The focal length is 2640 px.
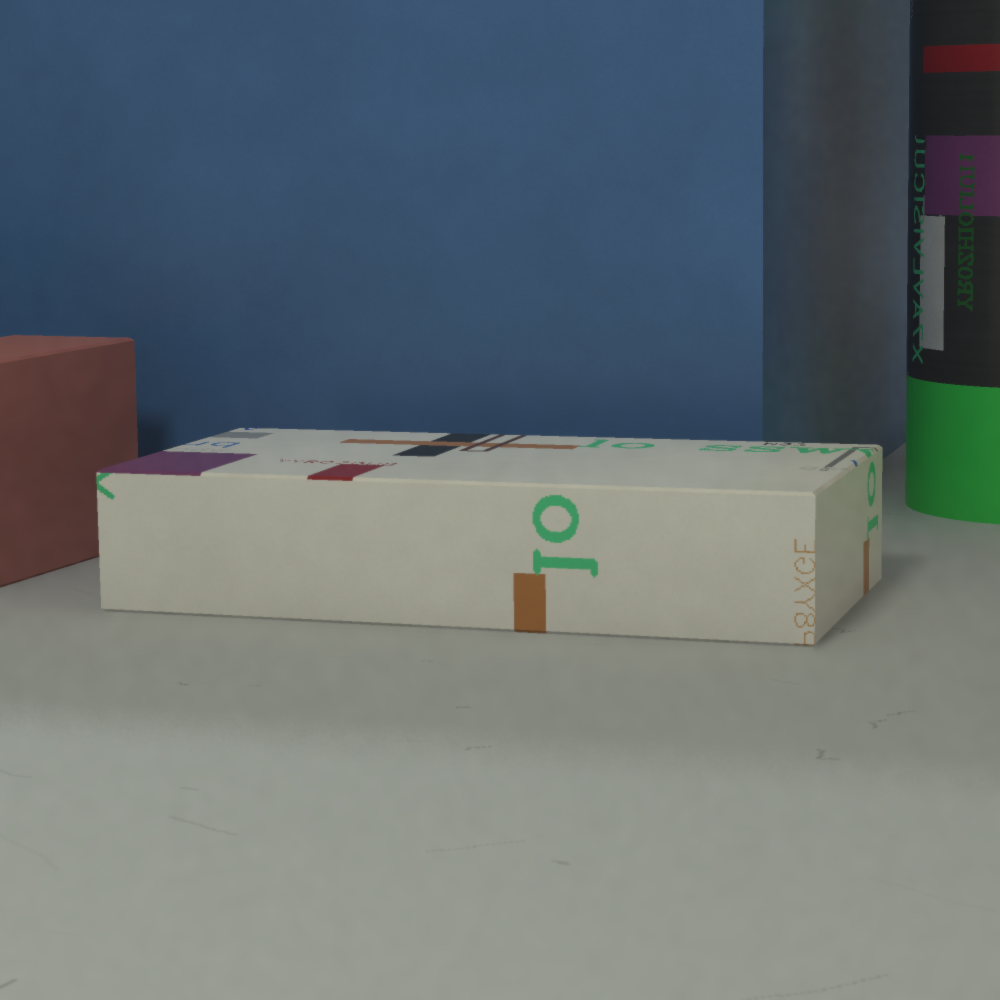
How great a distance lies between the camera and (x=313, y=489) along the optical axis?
0.632 m

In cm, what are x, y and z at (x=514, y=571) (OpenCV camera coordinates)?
(0.3, 1.7, 61.9)

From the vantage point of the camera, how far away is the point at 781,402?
0.750 meters

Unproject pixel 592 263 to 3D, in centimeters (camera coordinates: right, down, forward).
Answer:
(2.6, -6.6, 73.5)

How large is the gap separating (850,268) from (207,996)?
0.520 meters

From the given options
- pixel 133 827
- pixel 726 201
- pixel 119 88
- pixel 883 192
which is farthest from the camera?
pixel 883 192

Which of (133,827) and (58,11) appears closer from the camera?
(133,827)

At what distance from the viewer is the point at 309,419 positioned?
2.521 ft

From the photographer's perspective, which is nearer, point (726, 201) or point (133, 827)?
point (133, 827)

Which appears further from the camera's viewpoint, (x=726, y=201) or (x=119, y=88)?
(x=119, y=88)

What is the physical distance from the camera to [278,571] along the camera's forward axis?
0.637 metres

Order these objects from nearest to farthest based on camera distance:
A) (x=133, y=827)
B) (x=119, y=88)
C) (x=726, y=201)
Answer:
(x=133, y=827), (x=726, y=201), (x=119, y=88)

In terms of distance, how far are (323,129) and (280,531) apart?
0.164 metres

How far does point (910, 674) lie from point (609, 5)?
0.238 meters

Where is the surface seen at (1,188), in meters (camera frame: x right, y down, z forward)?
(-0.149, -0.093, 0.788)

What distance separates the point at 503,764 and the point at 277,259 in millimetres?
300

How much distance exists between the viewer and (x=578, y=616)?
2.019 ft

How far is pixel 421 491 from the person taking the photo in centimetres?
62.3

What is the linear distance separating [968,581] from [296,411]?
0.206m

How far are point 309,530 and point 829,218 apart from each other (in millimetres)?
247

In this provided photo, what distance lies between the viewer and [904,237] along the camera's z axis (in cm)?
94.3

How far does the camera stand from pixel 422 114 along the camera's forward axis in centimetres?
74.4

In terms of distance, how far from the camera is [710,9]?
0.715m
